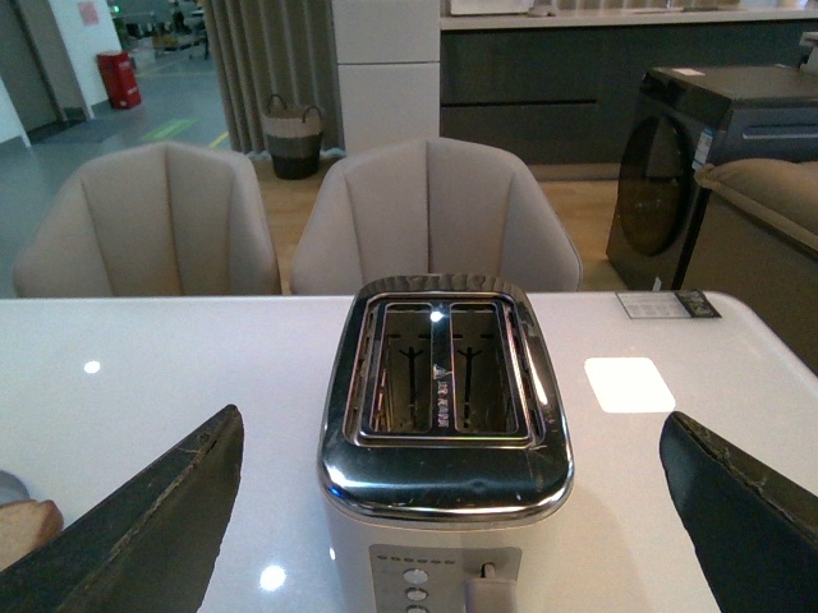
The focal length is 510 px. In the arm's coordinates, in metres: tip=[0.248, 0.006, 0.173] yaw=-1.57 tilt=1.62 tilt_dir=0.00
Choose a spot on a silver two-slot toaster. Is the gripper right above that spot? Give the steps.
Silver two-slot toaster: pixel (446, 423)
Going straight down, the gripper lands: below the picture
Error right in the picture ≈ 0.010 m
Error up in the picture ≈ 0.162 m
Picture right, in the arm's axes = (cos(yaw), sin(yaw)) = (cos(-1.57), sin(-1.57)) = (0.001, -1.000)
Picture up, in the arm's axes = (-sin(yaw), cos(yaw)) = (1.000, 0.001)
Move = error right × picture right + error up × picture up = 0.010 × (0.001, -1.000) + 0.162 × (1.000, 0.001) = (0.162, -0.010) m
Target = tip + move = (0.248, 0.006) + (0.162, -0.010) = (0.410, -0.004) m
Distance to move = √(0.162² + (-0.010)²) = 0.162 m
Lined up (within 0.02 m)? 0.162 ≥ 0.02, so no
